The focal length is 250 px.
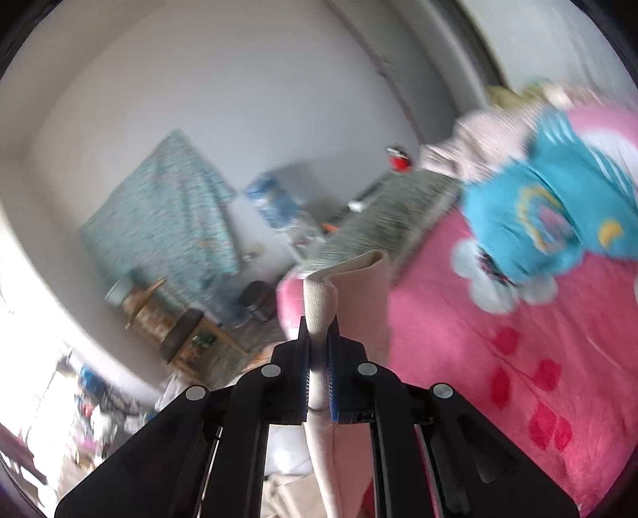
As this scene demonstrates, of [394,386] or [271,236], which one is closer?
[394,386]

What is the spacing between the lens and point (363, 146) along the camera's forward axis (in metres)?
1.859

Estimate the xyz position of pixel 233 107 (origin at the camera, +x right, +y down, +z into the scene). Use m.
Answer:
(-0.601, -1.135, 1.454)

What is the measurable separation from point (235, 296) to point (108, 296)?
3.414 feet

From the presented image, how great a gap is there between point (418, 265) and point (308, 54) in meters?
1.957

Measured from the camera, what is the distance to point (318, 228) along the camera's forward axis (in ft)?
5.694

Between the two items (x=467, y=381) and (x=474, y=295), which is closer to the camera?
(x=467, y=381)

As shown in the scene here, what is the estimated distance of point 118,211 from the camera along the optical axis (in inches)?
54.84

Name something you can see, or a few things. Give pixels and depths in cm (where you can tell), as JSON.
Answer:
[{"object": "blue garment", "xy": [550, 215]}, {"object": "cream sleeve cuff", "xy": [351, 287], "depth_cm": 12.5}, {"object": "pink blanket", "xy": [498, 358], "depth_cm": 24.6}]

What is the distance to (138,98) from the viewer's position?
115.8 cm

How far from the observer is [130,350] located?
4.527 ft

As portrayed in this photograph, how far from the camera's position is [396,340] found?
1.221 ft

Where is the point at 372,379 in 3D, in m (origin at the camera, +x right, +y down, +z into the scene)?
(0.018, 0.037, 0.071)

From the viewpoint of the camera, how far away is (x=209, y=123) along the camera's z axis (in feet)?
4.730

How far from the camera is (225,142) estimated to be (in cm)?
153.1

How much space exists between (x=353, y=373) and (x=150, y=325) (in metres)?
1.948

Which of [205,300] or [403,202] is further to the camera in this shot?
[205,300]

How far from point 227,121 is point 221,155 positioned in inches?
10.33
